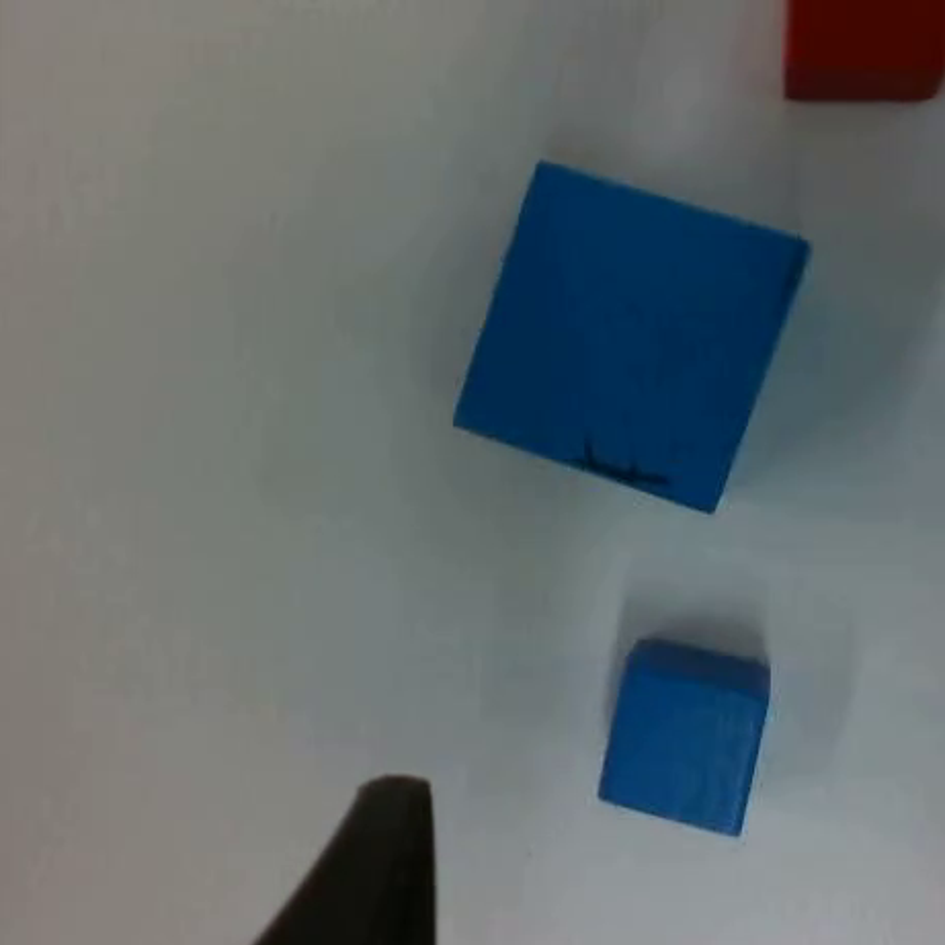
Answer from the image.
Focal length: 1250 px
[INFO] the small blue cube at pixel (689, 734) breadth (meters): 0.031
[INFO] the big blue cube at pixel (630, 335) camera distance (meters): 0.234
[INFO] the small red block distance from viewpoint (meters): 0.244
